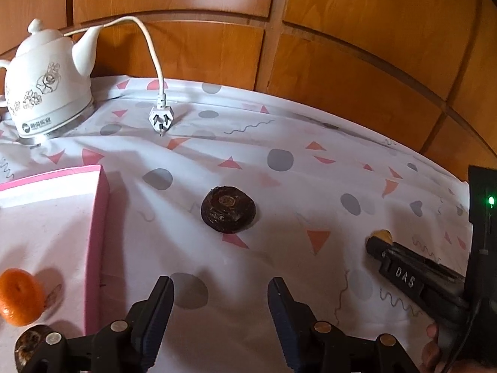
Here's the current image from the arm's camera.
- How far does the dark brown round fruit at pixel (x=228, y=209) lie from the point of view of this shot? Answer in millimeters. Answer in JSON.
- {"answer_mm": 182}
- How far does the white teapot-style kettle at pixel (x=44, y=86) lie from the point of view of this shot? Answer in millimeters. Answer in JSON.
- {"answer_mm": 204}
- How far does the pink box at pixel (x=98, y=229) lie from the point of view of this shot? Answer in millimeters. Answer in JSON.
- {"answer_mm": 157}
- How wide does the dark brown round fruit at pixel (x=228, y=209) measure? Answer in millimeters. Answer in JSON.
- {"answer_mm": 42}
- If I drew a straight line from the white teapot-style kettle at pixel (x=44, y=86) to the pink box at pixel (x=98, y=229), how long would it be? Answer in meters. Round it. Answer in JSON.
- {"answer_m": 0.24}
